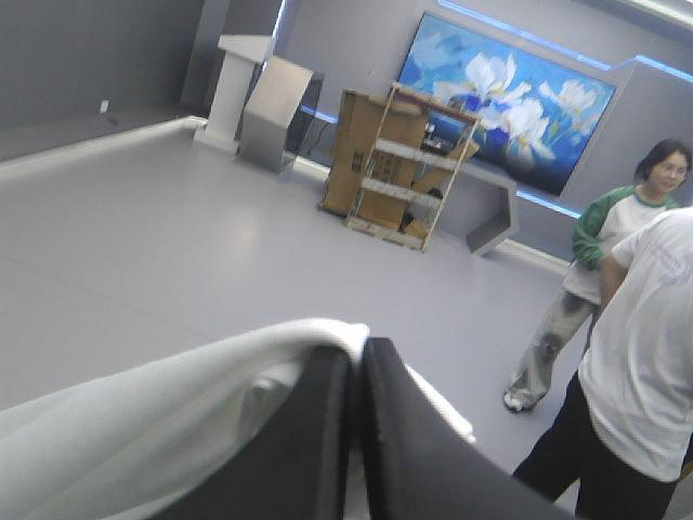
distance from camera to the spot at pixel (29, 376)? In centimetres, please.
About 174.3cm
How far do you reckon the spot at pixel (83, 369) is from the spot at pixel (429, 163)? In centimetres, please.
About 330.7cm
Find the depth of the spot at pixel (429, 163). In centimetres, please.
About 453.3cm
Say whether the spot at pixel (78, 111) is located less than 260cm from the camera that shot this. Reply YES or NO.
NO
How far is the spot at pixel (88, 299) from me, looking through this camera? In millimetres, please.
About 2229mm
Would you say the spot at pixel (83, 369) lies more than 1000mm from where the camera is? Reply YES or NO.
YES
